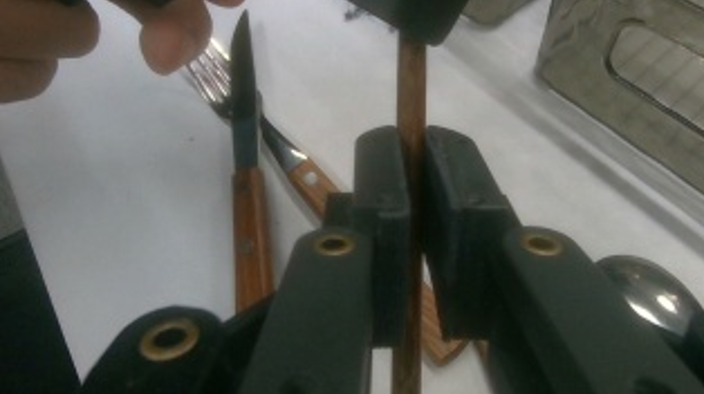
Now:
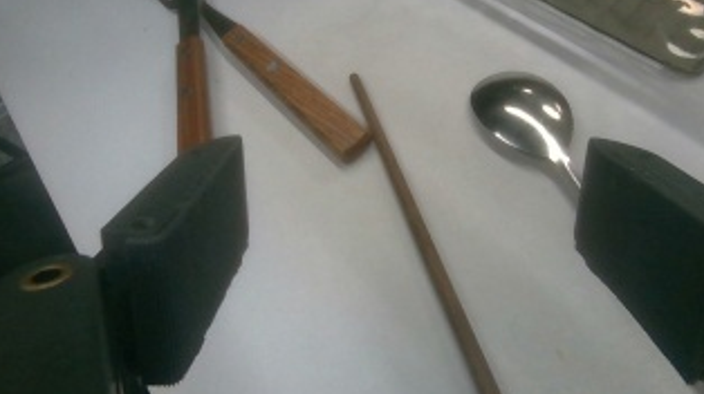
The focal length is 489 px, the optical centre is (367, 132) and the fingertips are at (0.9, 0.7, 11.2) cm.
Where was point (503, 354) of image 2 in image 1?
out of view
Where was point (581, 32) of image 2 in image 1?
out of view
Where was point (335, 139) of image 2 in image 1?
[429, 346]
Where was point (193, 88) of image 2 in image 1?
[254, 240]
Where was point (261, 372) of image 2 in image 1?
out of view
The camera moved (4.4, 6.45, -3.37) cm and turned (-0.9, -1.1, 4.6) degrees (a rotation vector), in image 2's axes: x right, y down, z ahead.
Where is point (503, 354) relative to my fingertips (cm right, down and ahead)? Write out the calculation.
Match in image 1: out of view, so can't triangulate
Estimated depth ~ 15.9 cm
Right of the camera = (x - centre x) * depth / focal length = (503 - 367) * 15.9 / 489 = 4.4 cm
Down from the camera = (y - centre y) * depth / focal length = (354 - 132) * 15.9 / 489 = 7.2 cm
Offset = (right, down, depth) - fingertips = (4.4, 7.2, 15.9) - (0.9, 0.7, 11.2) = (3.5, 6.5, 4.7) cm
Is that point where the fingertips would close? no
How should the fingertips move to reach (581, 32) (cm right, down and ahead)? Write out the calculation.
Match in image 1: out of view, so can't triangulate
Estimated depth ~ 23.0 cm
Right of the camera = (x - centre x) * depth / focal length = (581 - 367) * 23.0 / 489 = 10.1 cm
Down from the camera = (y - centre y) * depth / focal length = (32 - 132) * 23.0 / 489 = -4.7 cm
Offset = (right, down, depth) - fingertips = (10.1, -4.7, 23.0) - (0.9, 0.7, 11.2) = (9.2, -5.4, 11.8) cm
Is that point where the fingertips would close? no
